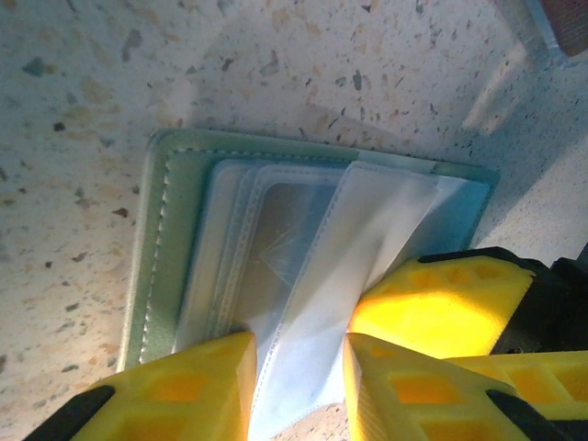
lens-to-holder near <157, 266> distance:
75mm
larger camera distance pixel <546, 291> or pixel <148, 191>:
pixel <546, 291>
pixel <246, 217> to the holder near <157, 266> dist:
22mm
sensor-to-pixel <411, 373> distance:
69mm
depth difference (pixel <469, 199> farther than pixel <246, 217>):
75mm
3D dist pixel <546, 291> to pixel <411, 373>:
86mm
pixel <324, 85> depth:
85mm
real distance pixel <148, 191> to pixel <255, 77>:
31mm
